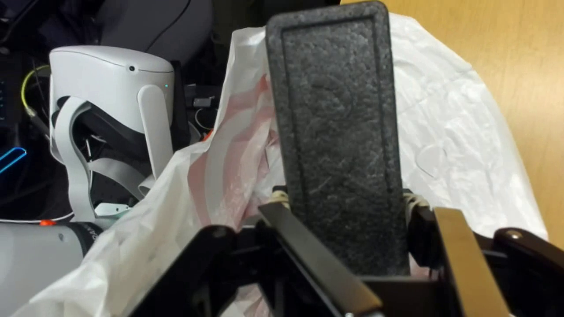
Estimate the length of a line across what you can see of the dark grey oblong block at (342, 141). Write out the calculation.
Physical size ≈ 5.1 cm
Edges: (281, 147), (397, 137)
Apparent size = √((397 − 281)² + (147 − 137)²) = 116 px
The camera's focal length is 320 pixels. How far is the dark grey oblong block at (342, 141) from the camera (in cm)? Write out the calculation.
Depth = focal length × physical size / apparent size = 320 × 5.1 / 116 = 14.1 cm
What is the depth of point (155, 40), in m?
0.666
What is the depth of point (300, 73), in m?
0.136
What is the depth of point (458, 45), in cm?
34.8
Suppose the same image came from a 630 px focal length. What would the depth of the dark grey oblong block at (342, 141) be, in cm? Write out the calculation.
Depth = focal length × physical size / apparent size = 630 × 5.1 / 116 = 27.7 cm
